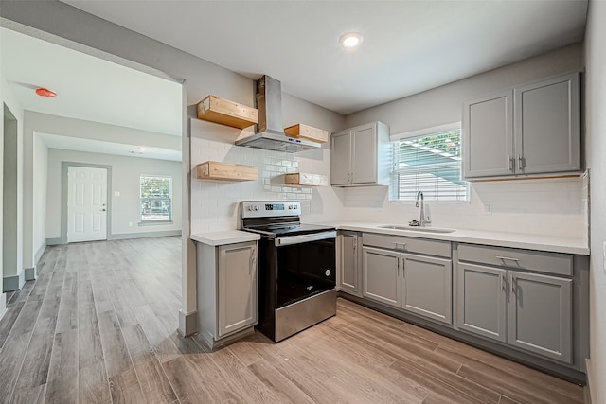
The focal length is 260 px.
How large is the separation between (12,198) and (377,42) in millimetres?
4931

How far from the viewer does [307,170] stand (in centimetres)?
347

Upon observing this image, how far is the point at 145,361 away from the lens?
1957 mm

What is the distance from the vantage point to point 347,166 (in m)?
3.52

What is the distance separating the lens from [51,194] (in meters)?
6.55

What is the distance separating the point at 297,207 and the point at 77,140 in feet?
17.1

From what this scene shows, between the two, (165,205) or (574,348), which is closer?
(574,348)

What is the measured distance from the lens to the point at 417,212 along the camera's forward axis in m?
3.15

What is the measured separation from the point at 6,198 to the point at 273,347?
4200 millimetres

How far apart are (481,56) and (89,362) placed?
4.02 metres

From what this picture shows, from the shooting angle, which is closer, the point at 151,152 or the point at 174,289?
the point at 174,289

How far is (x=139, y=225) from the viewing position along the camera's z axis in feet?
25.4

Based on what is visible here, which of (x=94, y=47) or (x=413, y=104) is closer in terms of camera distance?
(x=94, y=47)

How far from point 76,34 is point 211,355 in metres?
2.52

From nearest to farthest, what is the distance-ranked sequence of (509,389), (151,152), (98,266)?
(509,389) → (98,266) → (151,152)

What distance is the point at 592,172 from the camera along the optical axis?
1.54m

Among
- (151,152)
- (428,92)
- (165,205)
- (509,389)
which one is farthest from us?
(165,205)

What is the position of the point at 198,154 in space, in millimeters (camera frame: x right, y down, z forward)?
(-967, -438, 2434)

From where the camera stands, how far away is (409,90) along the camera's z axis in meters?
3.06

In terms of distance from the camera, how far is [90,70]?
2.95m

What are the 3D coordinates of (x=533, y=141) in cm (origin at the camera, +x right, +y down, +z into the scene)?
(185, -48, 211)

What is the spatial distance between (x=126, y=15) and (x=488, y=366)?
365cm

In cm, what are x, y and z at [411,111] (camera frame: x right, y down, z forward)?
(132, -111, 321)
